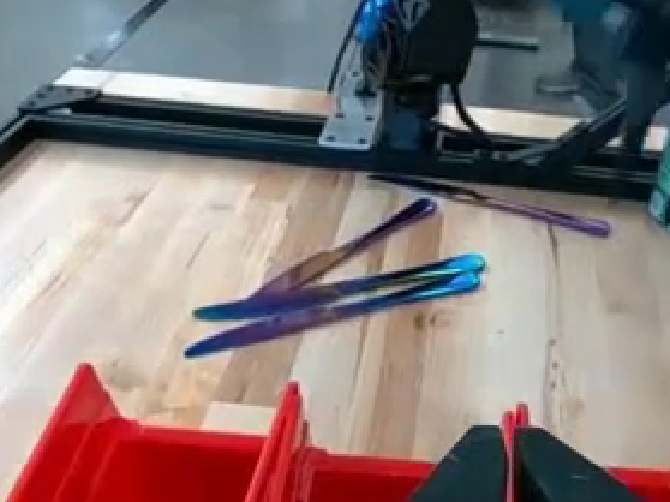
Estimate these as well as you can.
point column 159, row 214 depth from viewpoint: 0.73 meters
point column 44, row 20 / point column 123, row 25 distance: 0.48 meters
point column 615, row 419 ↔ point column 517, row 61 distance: 3.31 meters
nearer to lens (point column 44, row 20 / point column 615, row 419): Point column 615, row 419
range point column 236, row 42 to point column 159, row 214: 3.24 meters
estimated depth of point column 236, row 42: 3.82 meters
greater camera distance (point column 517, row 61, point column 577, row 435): Point column 517, row 61
